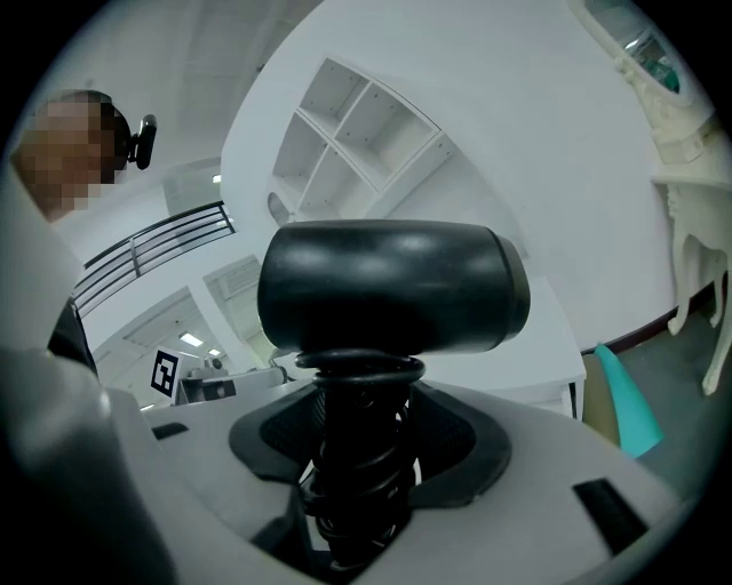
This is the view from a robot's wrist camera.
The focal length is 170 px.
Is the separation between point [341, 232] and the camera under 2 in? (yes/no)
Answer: no
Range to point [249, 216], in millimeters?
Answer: 1759
